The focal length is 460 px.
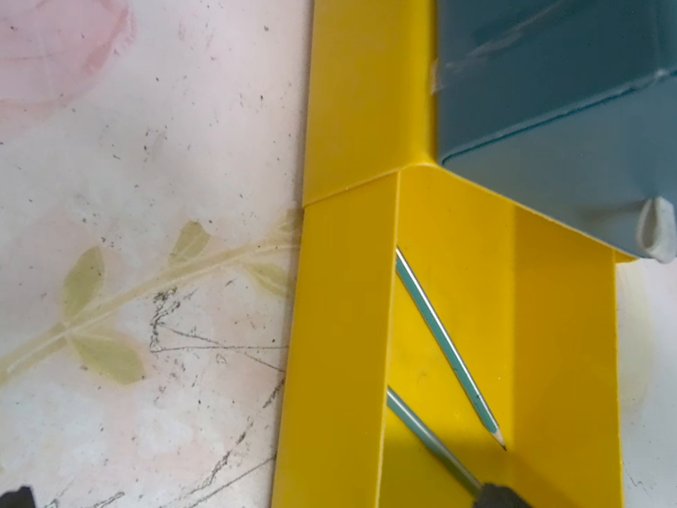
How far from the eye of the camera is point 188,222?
18.7 centimetres

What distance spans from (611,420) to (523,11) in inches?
8.59

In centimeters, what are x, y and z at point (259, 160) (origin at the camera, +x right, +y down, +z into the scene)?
(-3.9, -4.1, 21.7)

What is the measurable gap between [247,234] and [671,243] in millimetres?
165

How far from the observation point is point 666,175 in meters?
0.179

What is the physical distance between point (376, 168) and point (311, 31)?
0.108 metres

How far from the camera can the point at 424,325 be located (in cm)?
27.3

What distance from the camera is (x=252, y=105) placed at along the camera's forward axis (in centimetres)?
21.8

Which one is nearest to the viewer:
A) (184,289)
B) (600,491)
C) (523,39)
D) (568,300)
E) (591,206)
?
(523,39)

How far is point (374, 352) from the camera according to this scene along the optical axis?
0.170 m

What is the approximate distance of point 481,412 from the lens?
296mm

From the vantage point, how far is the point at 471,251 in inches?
12.29

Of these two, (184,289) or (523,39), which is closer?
(523,39)

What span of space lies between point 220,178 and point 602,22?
139 millimetres

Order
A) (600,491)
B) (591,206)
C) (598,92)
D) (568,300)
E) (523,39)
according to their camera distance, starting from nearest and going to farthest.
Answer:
(598,92), (523,39), (591,206), (600,491), (568,300)

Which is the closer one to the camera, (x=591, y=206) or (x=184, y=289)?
(x=184, y=289)

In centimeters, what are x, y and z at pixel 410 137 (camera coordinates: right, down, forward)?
(2.4, -4.0, 17.8)

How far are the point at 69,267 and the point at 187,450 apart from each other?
0.080 metres

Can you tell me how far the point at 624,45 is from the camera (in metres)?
0.132

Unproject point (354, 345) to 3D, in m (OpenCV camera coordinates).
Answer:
(0.004, 0.032, 0.179)

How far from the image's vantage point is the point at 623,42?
132 millimetres

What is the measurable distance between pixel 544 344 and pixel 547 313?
1.8 cm

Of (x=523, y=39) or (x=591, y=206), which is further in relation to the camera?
(x=591, y=206)
